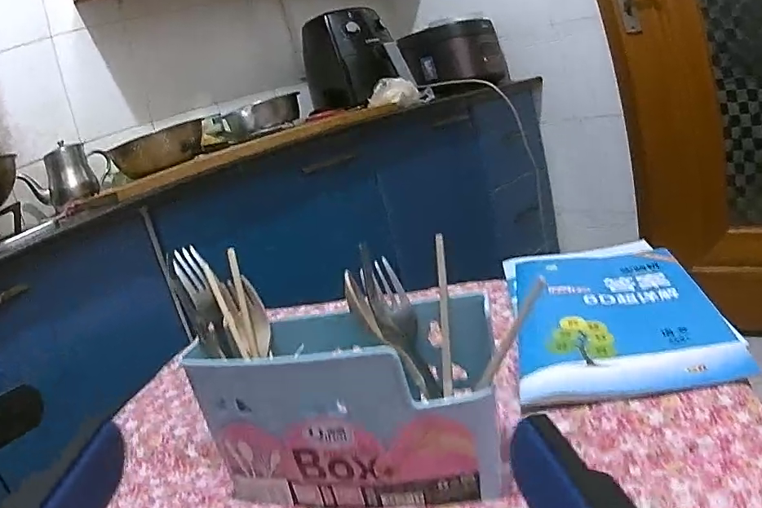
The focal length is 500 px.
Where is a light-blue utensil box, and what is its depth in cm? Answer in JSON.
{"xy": [324, 421], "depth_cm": 27.4}
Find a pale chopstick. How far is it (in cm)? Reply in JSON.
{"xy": [501, 352], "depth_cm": 25.1}
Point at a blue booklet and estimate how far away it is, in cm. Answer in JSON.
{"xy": [619, 323], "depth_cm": 37.7}
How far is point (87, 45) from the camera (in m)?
1.066
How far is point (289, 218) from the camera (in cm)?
87.4
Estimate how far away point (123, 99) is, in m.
1.143
